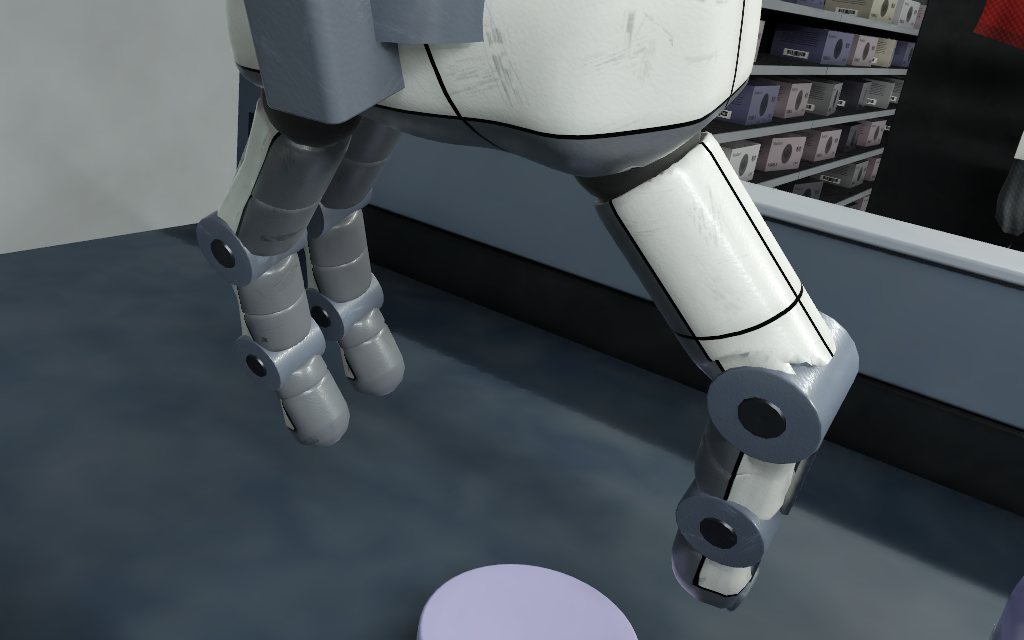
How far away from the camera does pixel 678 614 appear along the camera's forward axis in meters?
0.28

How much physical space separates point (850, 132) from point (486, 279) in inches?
175.72

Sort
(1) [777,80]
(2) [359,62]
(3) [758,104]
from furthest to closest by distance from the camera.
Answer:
(1) [777,80] > (3) [758,104] > (2) [359,62]

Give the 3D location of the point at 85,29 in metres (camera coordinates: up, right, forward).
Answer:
(0.481, -0.706, 1.449)

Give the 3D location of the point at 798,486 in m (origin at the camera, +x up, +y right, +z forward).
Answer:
(-0.031, 0.053, 0.162)

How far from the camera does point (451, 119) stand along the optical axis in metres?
0.13

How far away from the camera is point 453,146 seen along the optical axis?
0.51 meters

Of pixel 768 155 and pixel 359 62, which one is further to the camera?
pixel 768 155

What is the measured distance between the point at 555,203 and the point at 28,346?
0.871 feet

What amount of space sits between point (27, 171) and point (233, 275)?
57.75 inches

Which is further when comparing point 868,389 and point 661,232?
point 868,389

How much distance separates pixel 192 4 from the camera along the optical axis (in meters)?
1.59

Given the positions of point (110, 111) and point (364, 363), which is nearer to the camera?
point (364, 363)

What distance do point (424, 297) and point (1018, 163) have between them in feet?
3.96

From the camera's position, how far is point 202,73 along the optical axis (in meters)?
1.66

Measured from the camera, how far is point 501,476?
0.35 meters

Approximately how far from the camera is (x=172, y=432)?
34.1 cm

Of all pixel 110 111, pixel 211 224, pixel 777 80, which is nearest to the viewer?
pixel 211 224

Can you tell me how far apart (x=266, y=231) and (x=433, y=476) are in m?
0.17

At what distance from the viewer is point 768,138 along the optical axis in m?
3.60

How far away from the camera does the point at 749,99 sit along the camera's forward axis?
313.4 centimetres

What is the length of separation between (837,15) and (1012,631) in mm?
3793

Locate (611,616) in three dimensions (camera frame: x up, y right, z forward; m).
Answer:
(-0.083, 0.028, 0.246)
